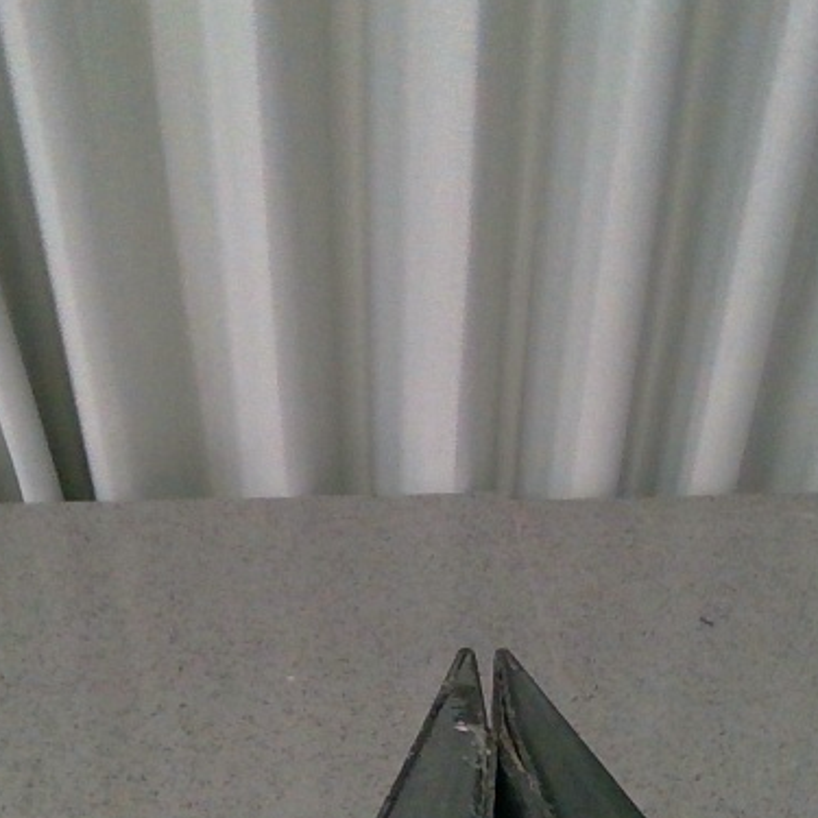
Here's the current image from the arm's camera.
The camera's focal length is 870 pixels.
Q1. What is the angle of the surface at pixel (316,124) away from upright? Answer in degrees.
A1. 3

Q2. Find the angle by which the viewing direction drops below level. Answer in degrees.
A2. 25

